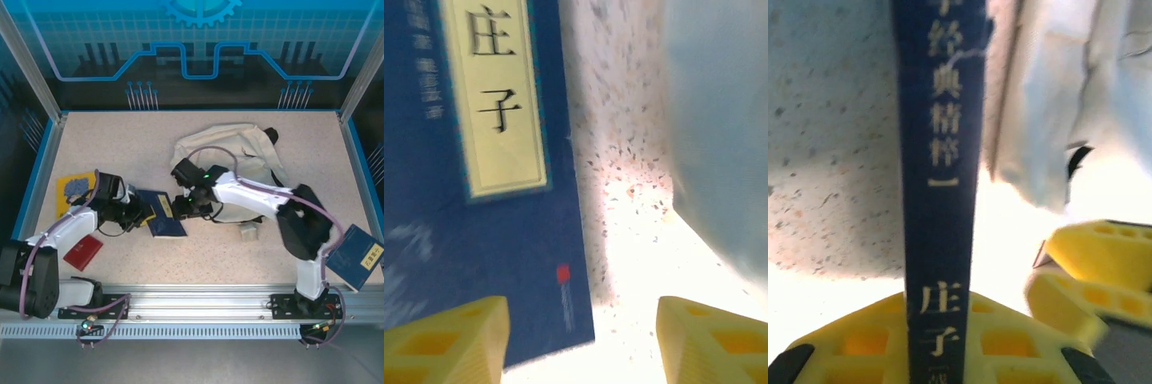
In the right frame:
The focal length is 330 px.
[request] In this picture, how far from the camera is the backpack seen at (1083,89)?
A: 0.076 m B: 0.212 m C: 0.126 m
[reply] B
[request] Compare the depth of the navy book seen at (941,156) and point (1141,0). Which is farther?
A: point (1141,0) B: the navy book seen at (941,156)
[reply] A
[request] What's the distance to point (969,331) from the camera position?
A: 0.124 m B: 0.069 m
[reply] B
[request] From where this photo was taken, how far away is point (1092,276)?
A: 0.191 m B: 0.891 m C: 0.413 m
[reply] A
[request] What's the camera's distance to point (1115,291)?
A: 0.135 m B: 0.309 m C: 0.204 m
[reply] A
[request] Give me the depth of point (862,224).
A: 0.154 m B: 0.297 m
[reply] A
